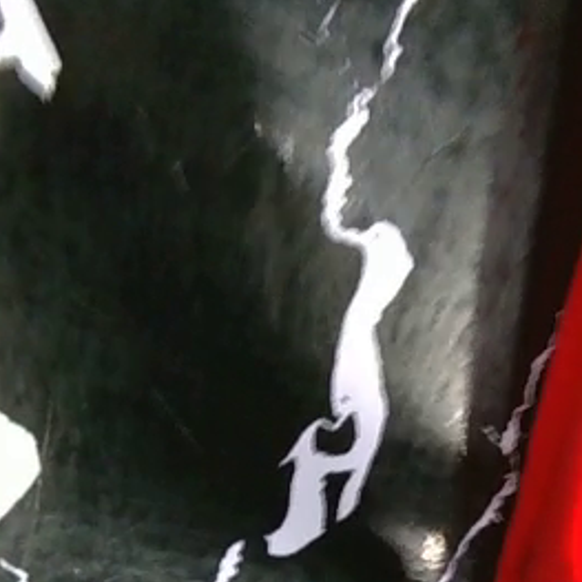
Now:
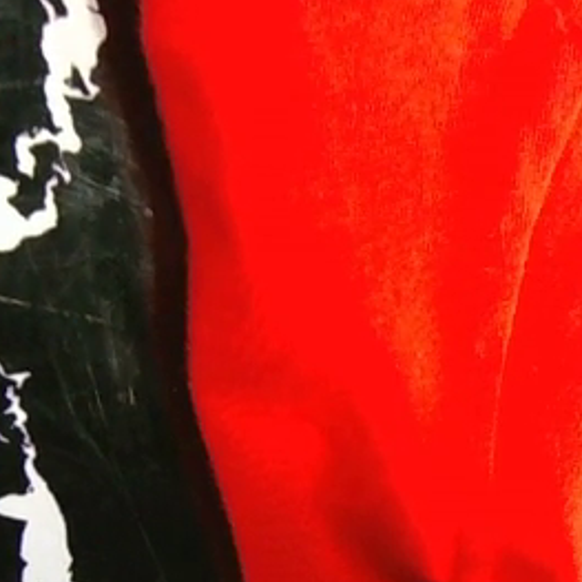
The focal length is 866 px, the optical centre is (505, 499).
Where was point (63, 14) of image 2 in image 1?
out of view
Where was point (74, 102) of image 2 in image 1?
out of view
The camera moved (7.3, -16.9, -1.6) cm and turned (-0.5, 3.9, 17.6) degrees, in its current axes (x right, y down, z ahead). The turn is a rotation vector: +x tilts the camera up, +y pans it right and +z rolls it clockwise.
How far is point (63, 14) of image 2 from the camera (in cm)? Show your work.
Same point in image 1: out of view, so can't triangulate
Depth: about 9.2 cm
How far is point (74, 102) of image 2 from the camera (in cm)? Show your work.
Same point in image 1: out of view, so can't triangulate
Depth: about 9.6 cm
